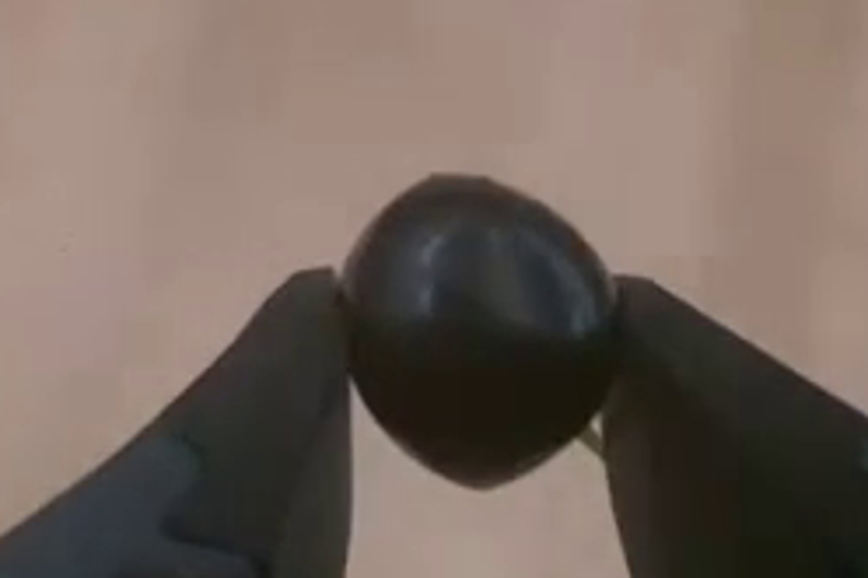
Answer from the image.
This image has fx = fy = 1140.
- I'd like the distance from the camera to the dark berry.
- roughly 94 mm
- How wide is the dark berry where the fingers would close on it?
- roughly 25 mm
